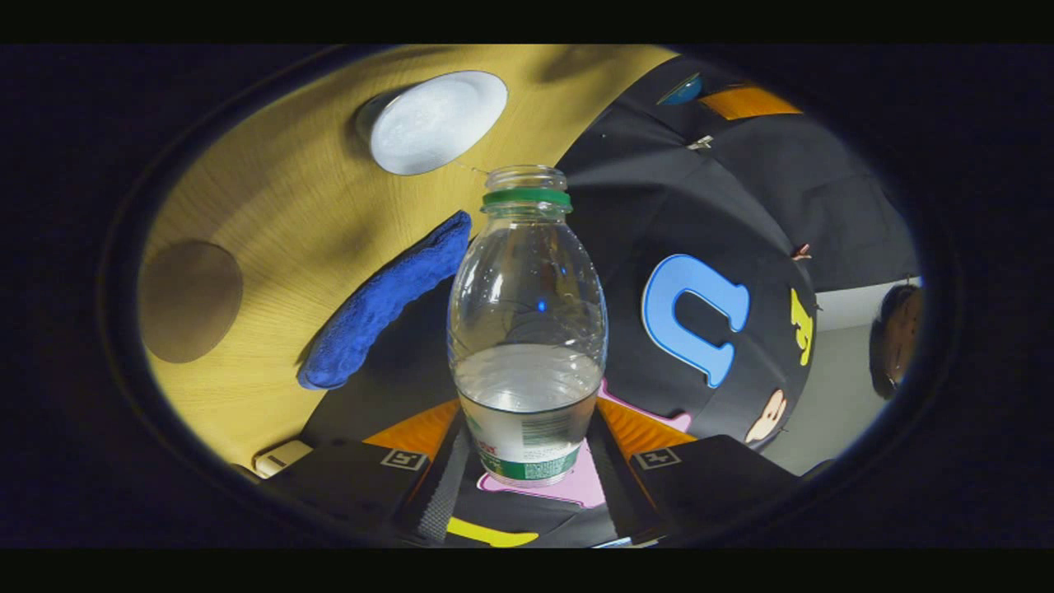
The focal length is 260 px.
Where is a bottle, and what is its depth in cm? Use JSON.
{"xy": [529, 311], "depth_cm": 8.7}
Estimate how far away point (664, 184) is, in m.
0.456
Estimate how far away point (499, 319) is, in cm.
8.8
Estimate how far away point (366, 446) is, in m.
0.072
